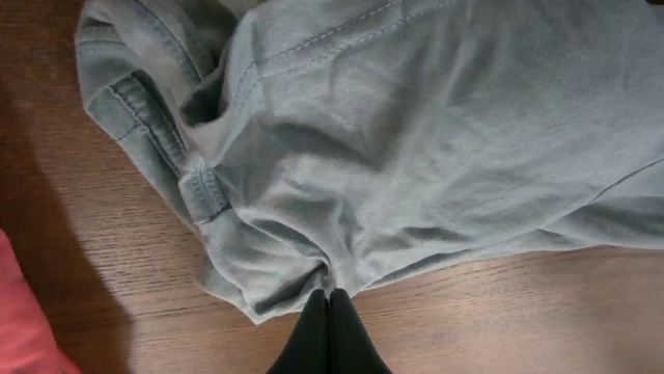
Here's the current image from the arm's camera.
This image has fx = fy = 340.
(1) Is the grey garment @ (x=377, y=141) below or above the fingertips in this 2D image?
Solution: above
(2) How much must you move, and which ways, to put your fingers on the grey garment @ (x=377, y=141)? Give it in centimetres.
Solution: right: 1.6 centimeters; up: 3.5 centimeters; forward: 4.2 centimeters
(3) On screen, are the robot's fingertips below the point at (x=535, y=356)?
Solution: no
